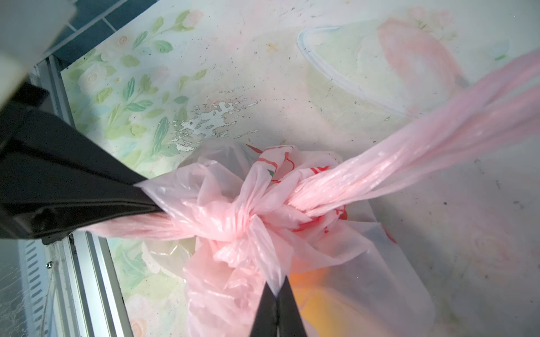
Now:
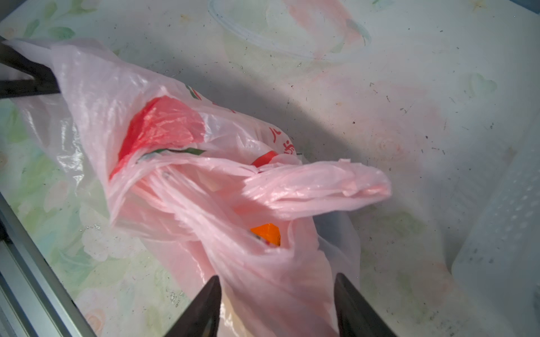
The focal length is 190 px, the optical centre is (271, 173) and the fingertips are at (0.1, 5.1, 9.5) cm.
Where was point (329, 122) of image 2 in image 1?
[413, 195]
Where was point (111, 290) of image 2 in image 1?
[156, 305]
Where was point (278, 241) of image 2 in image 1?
out of view
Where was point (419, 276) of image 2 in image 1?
out of view
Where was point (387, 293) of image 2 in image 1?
out of view
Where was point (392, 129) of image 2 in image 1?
[498, 225]
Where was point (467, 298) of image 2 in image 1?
out of view
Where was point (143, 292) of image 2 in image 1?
[182, 319]
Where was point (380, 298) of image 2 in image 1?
out of view
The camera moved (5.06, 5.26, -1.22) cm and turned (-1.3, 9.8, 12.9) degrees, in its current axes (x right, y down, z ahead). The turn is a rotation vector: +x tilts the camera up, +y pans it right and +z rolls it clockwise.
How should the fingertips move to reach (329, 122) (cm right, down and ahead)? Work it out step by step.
In image 1: (413, 195)
Lens distortion: small, but non-square pixels can throw off triangulation
Depth by eye ≈ 27.1 cm
Right of the camera ≈ 8.2 cm
Down from the camera ≈ -6.8 cm
From the fingertips = (right, down, depth) - fingertips = (8.2, -6.8, 27.1) - (0.1, 5.1, 9.5) = (8.1, -11.9, 17.6) cm
Would closing now pinch that exact spot? no
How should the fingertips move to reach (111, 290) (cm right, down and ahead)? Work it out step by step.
In image 1: (156, 305)
Lens distortion: small
Corrected for the turn = (156, 305) rotated by (1.3, -9.8, -12.9) degrees = (146, 341)
Parallax in y = 341 - 290 = 51 px
Pixels from centre = 341 - 173 = 168 px
Depth = (focal length · move down - pixels from centre · move ahead) / parallax = (190 · 5.26 - 168 · (-1.22)) / 51 = (999.4 - (-204.96)) / 51 = 1204.36 / 51 = 23.6 cm
Right of the camera ≈ -20.0 cm
Down from the camera ≈ 13.6 cm
From the fingertips = (right, down, depth) - fingertips = (-20.0, 13.6, 23.6) - (0.1, 5.1, 9.5) = (-20.1, 8.5, 14.1) cm
Would closing now pinch that exact spot? no
